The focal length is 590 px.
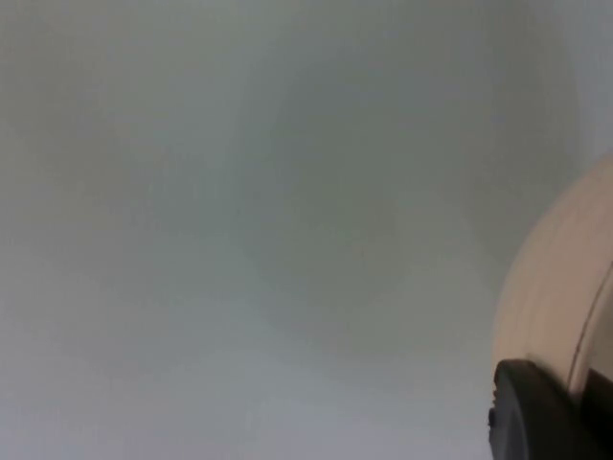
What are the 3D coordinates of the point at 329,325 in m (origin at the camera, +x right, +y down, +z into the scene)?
(0.008, 0.034, 0.236)

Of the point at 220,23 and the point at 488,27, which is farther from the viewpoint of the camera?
the point at 488,27

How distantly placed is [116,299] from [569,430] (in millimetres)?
170

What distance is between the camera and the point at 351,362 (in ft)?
0.78

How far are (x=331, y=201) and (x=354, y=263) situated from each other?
0.087 ft

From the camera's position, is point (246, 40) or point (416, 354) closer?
point (246, 40)

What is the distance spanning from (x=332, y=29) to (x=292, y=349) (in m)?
0.13

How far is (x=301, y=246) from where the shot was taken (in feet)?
0.76

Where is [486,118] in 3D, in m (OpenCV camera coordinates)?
(0.073, -0.051, 0.246)

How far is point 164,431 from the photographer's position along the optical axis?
0.735 ft

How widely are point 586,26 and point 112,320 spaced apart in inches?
9.03

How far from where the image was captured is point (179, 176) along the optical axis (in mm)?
221

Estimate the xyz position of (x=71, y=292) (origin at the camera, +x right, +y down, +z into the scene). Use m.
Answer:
(-0.086, 0.019, 0.214)

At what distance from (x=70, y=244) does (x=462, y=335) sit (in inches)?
6.27

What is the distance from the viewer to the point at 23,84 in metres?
0.21

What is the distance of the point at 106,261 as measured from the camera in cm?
21.7

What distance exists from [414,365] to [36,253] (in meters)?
0.15

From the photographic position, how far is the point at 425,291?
9.60 inches

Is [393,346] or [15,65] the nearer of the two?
[15,65]

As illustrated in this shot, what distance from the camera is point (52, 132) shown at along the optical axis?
210mm

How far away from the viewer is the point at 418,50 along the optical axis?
0.783ft
